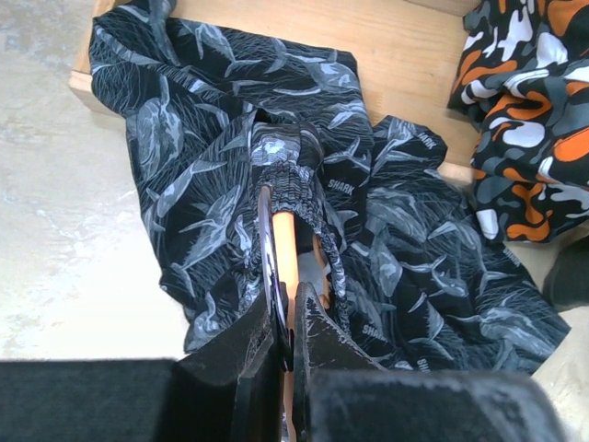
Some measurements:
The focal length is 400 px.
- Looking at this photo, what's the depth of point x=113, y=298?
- roughly 38.7 cm
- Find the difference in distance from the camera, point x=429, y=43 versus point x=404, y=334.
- roughly 7.0 cm
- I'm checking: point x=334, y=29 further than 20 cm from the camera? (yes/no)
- yes
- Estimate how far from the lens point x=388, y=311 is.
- roughly 38.9 cm
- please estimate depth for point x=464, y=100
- roughly 39.5 cm
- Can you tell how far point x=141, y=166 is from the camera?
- roughly 35.6 cm
